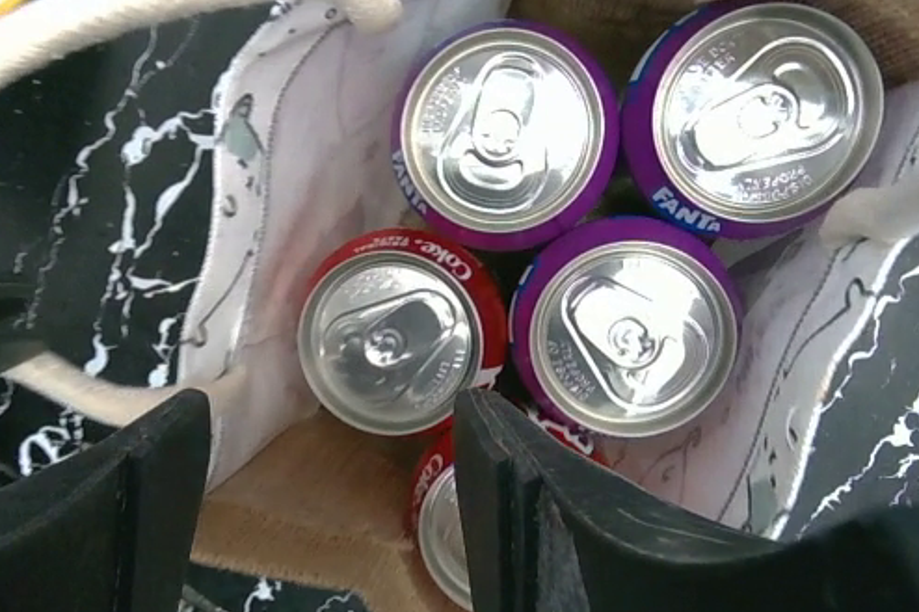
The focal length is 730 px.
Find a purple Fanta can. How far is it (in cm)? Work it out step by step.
Location: (505, 155)
Endpoints: (505, 23), (505, 250)
Apparent size = 250 - 23 = 227 px
Real size ≈ 6.0 cm
Distance from the camera = focal length · real size / apparent size = 730 · 6.0 / 227 = 19.3 cm
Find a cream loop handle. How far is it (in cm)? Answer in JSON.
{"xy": [92, 13], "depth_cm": 13.0}
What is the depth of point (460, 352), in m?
0.21
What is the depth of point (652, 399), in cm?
19.6
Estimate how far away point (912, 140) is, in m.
0.16
